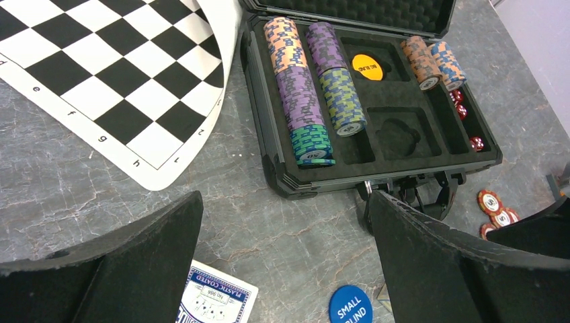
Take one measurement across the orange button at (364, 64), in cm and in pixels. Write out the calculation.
True size ≈ 4.9 cm
Edges: (353, 57), (383, 77)
Apparent size = √((383 - 353)² + (77 - 57)²) = 36 px
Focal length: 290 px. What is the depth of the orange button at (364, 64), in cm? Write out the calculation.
Depth = focal length × true size / apparent size = 290 × 4.9 / 36 = 39.5 cm
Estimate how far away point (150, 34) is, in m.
0.327
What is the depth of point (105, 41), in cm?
30.4
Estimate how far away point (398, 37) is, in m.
0.416
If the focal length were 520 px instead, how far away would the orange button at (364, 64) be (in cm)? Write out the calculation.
Depth = focal length × true size / apparent size = 520 × 4.9 / 36 = 70.8 cm
